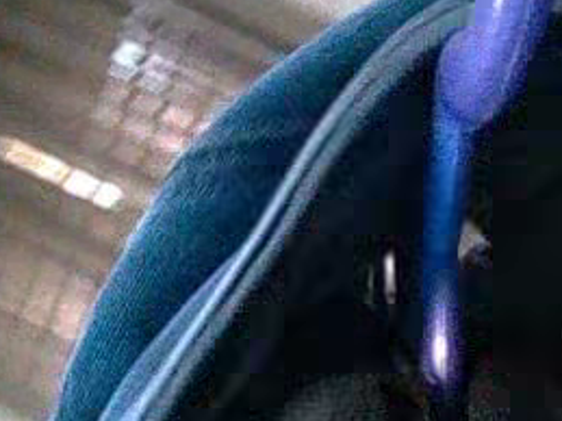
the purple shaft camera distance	8.1 centimetres.
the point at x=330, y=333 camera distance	8.3 centimetres.
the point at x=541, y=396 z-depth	7.2 centimetres.
